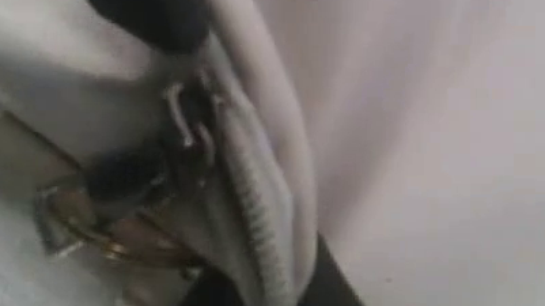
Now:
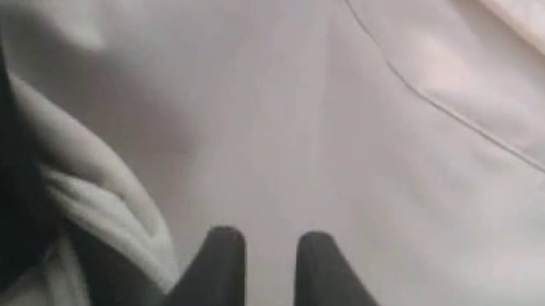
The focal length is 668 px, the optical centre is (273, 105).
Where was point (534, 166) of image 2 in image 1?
out of view
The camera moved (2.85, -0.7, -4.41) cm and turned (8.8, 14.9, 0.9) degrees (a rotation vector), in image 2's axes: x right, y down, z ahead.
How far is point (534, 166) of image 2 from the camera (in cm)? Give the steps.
Same point in image 1: out of view, so can't triangulate
Estimated depth ≈ 29.9 cm
